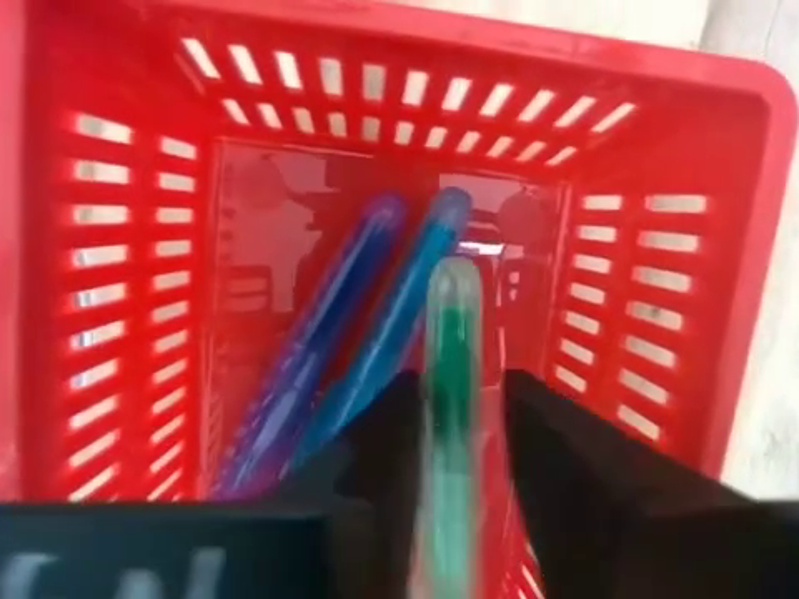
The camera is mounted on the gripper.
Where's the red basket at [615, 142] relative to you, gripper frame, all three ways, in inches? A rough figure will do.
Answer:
Right: 1 inch / up: 2 inches / forward: 0 inches
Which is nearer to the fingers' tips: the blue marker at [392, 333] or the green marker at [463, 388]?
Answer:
The green marker
